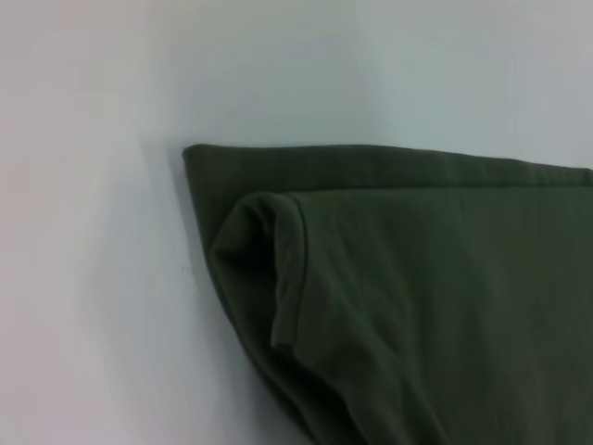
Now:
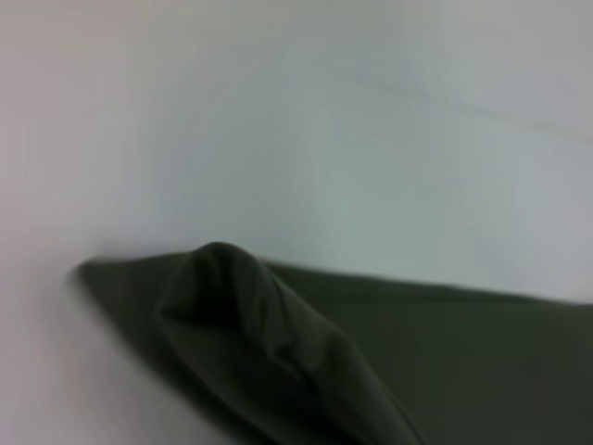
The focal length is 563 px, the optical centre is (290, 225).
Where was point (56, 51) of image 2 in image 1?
out of view
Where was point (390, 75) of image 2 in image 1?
out of view
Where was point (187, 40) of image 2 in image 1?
out of view
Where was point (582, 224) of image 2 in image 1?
out of view
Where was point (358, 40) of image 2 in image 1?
out of view
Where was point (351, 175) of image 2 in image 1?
[403, 15]
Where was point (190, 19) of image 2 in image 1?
out of view
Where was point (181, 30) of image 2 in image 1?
out of view
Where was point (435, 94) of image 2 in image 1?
out of view
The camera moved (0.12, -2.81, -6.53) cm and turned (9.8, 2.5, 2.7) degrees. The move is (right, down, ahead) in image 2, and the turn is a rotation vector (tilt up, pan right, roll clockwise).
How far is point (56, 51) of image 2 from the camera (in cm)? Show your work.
Same point in image 1: out of view, so can't triangulate
Depth by eye ≈ 30.8 cm
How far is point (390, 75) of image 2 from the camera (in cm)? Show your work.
Same point in image 1: out of view, so can't triangulate
Depth by eye ≈ 48.7 cm
